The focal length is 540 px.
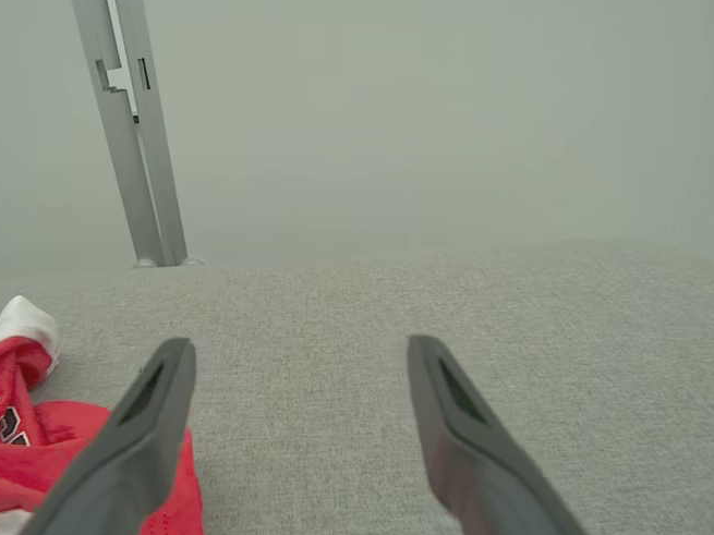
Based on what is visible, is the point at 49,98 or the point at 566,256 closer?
the point at 566,256

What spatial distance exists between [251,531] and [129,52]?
1.966ft

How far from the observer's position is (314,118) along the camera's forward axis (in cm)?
68.8

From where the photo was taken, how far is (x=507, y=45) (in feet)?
2.245

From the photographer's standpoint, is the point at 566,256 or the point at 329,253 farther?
the point at 329,253

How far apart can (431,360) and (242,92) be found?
2.056ft

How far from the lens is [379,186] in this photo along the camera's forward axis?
74.2 cm

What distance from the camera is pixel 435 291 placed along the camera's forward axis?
393 millimetres

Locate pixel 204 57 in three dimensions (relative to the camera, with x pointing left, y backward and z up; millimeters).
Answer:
(181, -639, 250)

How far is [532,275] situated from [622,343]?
9.4 centimetres

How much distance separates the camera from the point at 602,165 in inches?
30.36

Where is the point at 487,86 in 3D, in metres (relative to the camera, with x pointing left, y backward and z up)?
(-0.157, -0.703, 0.220)

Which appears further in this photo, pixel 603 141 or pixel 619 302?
pixel 603 141

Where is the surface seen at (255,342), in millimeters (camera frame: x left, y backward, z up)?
(62, -323, -46)

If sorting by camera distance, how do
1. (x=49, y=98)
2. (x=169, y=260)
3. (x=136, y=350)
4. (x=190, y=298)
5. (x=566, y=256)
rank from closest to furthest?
(x=136, y=350), (x=190, y=298), (x=566, y=256), (x=49, y=98), (x=169, y=260)

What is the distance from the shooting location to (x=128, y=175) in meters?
0.696

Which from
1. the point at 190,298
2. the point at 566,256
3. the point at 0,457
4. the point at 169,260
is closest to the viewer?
the point at 0,457

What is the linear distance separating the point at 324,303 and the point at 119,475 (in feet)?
0.987

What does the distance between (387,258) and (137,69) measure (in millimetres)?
413

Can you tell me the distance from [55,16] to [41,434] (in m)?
0.563

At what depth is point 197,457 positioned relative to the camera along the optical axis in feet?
0.782

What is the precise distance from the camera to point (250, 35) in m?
0.636

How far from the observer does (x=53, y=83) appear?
2.074ft
